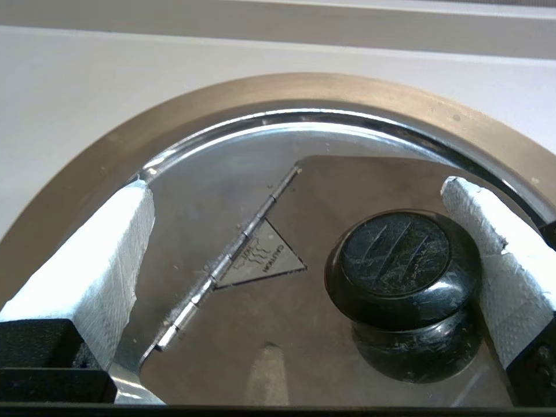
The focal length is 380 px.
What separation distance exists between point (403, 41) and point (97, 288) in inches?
9.70

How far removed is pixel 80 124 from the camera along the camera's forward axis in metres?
0.209

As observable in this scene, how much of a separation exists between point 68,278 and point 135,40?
0.219 m

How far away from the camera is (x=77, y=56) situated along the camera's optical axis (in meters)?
0.240

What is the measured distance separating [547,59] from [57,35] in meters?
0.328

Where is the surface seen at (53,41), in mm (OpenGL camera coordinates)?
(-151, 112, -247)

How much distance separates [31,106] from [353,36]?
205 millimetres

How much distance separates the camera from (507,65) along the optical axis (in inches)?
9.78

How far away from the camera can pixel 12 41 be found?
246mm

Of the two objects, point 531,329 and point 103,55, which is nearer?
point 531,329

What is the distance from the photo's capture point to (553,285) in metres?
0.082

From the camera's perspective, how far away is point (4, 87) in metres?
0.221

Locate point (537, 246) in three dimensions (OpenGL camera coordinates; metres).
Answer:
(0.062, -0.009, -0.092)

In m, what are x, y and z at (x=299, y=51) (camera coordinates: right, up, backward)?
(0.014, 0.104, -0.250)

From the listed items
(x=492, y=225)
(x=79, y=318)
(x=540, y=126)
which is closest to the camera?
(x=79, y=318)

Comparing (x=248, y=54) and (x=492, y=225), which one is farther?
(x=248, y=54)

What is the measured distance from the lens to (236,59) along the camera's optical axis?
244mm

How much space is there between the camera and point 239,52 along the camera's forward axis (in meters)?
0.247

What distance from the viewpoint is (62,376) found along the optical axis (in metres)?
0.060

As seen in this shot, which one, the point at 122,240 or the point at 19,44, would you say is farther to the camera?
the point at 19,44

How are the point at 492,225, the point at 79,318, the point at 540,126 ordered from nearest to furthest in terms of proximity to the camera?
1. the point at 79,318
2. the point at 492,225
3. the point at 540,126

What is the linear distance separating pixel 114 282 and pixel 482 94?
234 mm

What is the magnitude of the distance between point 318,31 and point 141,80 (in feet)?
0.394
